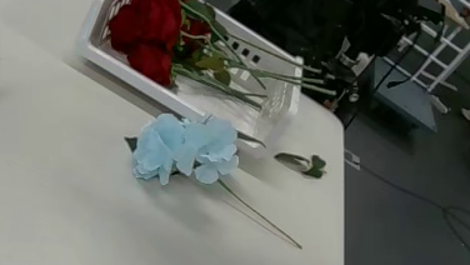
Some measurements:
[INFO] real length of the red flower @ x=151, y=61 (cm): 7.7
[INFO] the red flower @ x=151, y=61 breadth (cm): 5.2
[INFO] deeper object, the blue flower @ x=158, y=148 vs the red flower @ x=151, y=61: red flower
